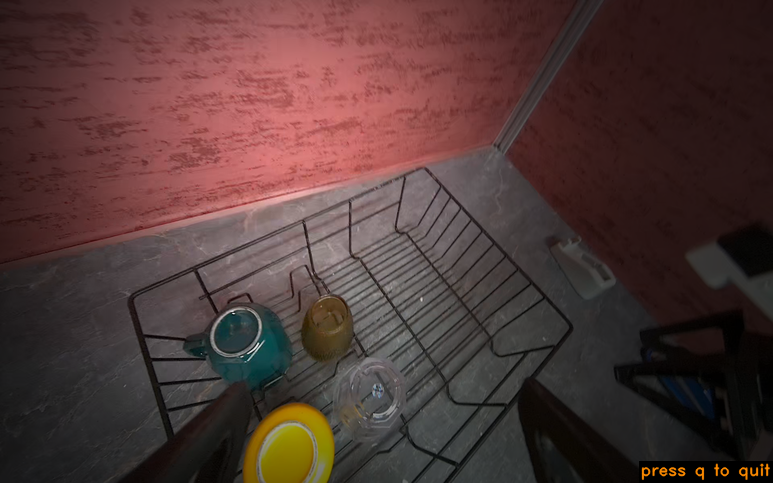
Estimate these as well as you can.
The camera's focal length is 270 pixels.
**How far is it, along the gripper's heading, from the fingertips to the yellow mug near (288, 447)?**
7 cm.

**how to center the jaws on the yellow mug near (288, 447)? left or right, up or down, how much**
Left: 8 cm, then down: 18 cm.

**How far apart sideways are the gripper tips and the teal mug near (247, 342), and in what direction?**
Left: 13 cm.

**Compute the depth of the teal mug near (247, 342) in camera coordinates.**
27 cm.

